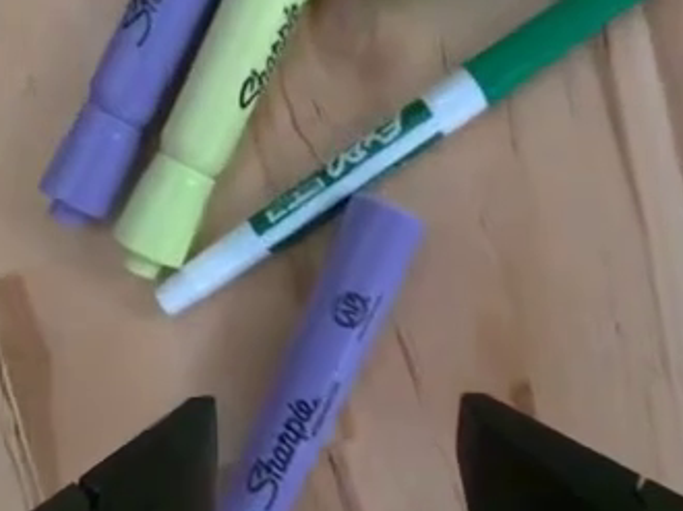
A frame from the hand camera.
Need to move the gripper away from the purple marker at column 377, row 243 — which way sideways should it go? left
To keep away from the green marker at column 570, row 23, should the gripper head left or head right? left
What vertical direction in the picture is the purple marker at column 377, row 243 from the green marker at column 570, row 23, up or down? down
